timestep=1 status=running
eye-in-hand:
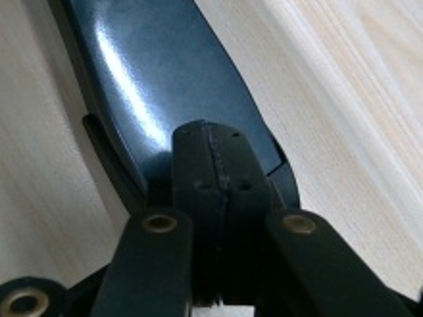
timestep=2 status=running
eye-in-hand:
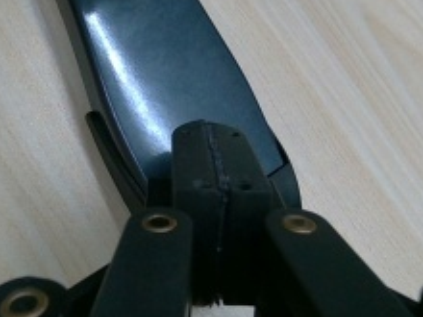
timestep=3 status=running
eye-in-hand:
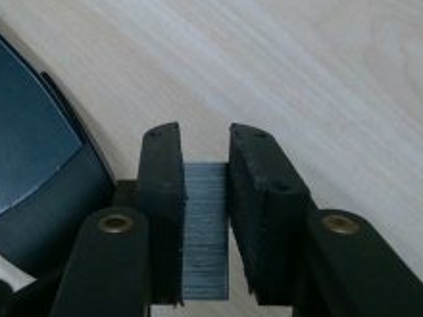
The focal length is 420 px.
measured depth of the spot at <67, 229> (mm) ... 134
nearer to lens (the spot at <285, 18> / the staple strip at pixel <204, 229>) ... staple strip at pixel <204, 229>
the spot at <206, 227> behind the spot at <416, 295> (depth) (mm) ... 38
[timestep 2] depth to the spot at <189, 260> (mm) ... 62
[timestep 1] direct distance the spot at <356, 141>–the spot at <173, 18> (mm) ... 91
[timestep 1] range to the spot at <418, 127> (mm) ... 182
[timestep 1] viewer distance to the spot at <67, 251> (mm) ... 109
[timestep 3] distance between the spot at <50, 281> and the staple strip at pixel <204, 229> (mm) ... 39
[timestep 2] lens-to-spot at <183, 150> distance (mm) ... 90
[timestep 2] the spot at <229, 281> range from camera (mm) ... 80
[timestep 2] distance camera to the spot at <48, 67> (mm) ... 122
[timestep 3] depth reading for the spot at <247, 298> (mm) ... 142
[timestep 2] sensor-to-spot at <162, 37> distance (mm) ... 123
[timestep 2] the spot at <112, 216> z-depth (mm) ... 117
